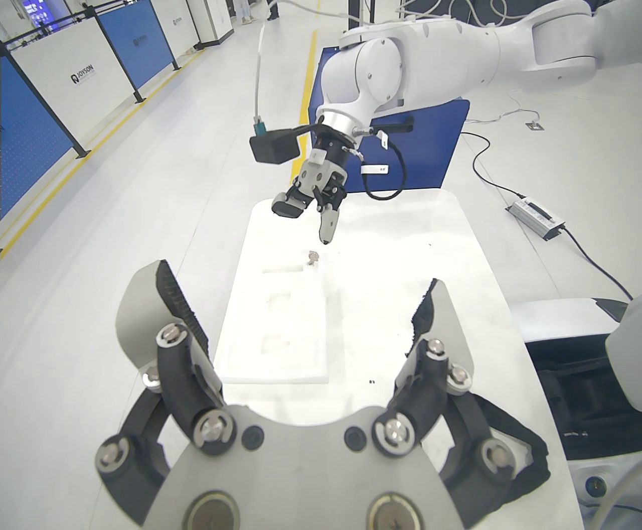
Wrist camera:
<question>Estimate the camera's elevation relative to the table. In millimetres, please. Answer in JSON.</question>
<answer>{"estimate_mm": 471}</answer>
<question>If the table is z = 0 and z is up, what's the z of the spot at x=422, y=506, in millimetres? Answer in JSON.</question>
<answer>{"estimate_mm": 401}</answer>
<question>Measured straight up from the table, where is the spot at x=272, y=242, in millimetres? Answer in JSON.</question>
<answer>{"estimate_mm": 0}</answer>
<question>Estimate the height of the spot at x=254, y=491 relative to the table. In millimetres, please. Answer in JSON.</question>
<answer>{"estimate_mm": 404}</answer>
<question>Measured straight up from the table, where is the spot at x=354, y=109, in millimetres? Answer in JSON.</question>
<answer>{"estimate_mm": 336}</answer>
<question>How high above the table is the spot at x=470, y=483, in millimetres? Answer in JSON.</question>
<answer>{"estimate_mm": 390}</answer>
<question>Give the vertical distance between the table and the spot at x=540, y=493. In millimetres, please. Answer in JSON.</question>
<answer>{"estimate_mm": 0}</answer>
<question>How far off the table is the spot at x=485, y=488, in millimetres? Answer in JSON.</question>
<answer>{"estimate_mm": 391}</answer>
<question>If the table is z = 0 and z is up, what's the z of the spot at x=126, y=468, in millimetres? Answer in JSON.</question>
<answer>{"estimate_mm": 399}</answer>
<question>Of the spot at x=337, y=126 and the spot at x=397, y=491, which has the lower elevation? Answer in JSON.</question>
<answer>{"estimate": "spot at x=337, y=126"}</answer>
